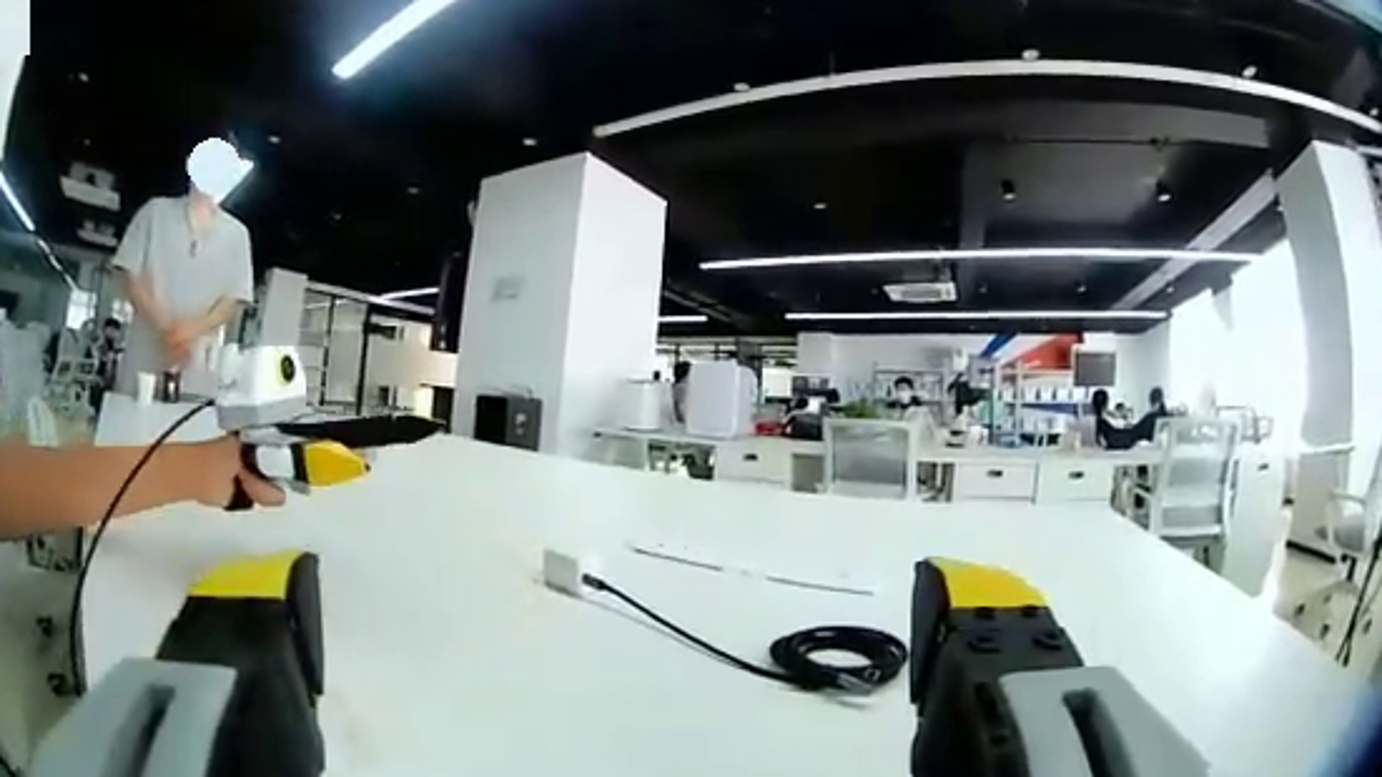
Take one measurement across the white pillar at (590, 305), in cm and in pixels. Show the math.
True span ≈ 140.1 cm
Opposite edges: (468, 290), (657, 314)
Span in the image = √((657 − 468)² + (314 − 290)²) = 191 px
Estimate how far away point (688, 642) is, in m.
0.351
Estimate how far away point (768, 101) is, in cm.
302.4
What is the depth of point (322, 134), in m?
3.460
